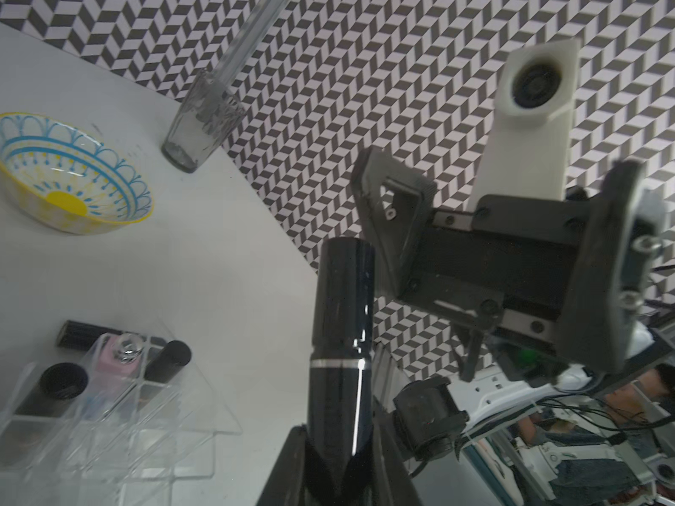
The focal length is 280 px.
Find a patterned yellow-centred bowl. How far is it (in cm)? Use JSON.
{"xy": [71, 181], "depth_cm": 29.8}
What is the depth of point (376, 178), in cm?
11.9
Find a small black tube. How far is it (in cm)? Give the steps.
Pixel: (339, 404)
Opposite edges: (310, 370), (371, 371)
Apparent size = sqrt((371 - 310)^2 + (371 - 370)^2) = 61 px
Actual size ≈ 1.9 cm
Depth = focal length * actual size / apparent size = 280 * 1.9 / 61 = 8.7 cm
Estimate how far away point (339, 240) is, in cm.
10.3
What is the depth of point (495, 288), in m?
0.145
